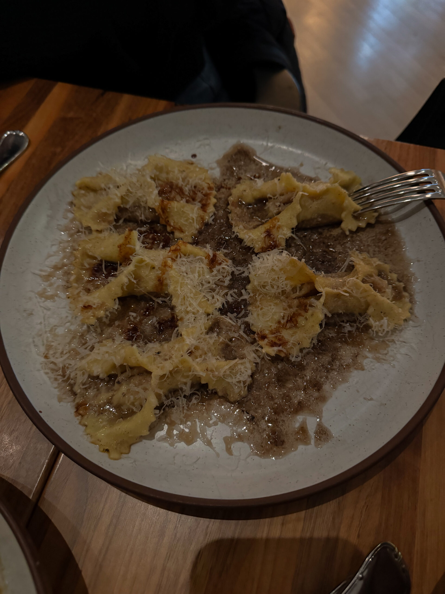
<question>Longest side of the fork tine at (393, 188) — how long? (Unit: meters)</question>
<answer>close to 0.051 meters</answer>
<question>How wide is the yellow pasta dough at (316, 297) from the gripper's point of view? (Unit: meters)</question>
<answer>Probably around 0.042 meters.</answer>
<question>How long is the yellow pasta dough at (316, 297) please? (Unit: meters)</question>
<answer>Around 0.089 meters long.</answer>
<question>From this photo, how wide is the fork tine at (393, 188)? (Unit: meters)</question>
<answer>It measures about 0.004 meters.</answer>
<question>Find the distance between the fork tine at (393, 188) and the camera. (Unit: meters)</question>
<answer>The camera is 0.226 meters from the fork tine at (393, 188).</answer>
